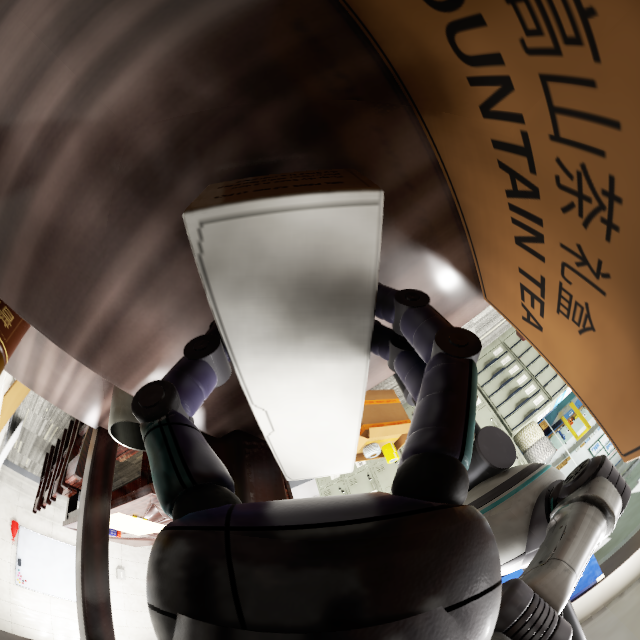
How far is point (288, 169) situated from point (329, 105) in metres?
0.029

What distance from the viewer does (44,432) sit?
167.3cm

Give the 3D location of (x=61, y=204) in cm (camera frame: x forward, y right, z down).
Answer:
(7.0, -10.1, -4.5)

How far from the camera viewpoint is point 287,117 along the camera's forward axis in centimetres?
8.0

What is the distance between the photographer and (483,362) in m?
2.366

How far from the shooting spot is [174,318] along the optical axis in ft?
0.383

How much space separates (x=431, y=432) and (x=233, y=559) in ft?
0.112

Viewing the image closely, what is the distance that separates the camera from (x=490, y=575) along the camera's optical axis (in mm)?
20

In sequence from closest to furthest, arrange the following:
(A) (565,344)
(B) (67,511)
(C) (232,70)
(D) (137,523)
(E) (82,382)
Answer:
(C) (232,70)
(A) (565,344)
(E) (82,382)
(D) (137,523)
(B) (67,511)

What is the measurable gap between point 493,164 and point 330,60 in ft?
0.218

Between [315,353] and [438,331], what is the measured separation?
38 mm

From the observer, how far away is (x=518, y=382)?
2.044 meters

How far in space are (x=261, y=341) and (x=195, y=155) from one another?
69 millimetres

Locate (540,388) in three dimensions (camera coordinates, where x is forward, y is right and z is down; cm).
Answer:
(189.2, 194.5, 60.4)

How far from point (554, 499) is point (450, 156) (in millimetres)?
411

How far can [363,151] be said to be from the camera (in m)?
0.094

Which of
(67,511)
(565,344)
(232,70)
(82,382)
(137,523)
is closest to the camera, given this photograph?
(232,70)

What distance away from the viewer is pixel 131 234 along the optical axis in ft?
0.291

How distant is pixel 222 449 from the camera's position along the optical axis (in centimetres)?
17.4

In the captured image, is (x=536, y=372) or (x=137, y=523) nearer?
(x=137, y=523)

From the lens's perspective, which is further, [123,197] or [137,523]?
[137,523]

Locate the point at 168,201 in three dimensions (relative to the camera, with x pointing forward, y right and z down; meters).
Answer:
(0.087, -0.056, -0.044)

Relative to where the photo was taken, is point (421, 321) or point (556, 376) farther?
point (556, 376)
